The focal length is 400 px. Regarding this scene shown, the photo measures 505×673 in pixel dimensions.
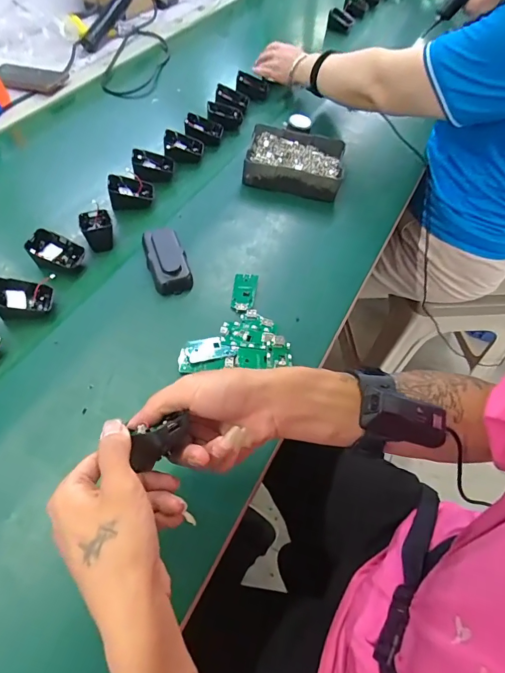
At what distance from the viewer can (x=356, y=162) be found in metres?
0.81

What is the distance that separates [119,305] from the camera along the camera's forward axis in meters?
0.50

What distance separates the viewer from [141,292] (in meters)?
0.51

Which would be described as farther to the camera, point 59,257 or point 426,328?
point 426,328

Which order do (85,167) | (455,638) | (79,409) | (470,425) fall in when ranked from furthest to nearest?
(85,167), (79,409), (470,425), (455,638)

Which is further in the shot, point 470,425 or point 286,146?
point 286,146

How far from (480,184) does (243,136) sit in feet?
1.45

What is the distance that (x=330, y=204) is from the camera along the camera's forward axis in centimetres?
65.5

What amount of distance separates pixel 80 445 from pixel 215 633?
32.6 centimetres

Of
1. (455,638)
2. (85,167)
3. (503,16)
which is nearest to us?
(455,638)

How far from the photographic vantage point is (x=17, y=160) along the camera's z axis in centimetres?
80.7

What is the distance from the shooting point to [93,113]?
0.85 meters

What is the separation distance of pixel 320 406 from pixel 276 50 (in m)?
0.83

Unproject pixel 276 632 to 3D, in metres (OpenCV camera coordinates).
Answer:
(0.031, 0.398, 0.538)

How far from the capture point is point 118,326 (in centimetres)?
47.9

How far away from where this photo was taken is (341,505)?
0.65m

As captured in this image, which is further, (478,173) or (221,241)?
(478,173)

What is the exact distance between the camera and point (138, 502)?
0.24 m

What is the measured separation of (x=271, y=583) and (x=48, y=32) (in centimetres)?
147.4

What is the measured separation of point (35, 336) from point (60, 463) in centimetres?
17.3

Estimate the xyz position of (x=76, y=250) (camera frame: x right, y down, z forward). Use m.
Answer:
(-0.246, -0.119, 0.537)

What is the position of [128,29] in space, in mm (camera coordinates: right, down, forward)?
(-315, -776, 979)

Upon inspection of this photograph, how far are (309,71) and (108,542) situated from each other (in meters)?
0.89
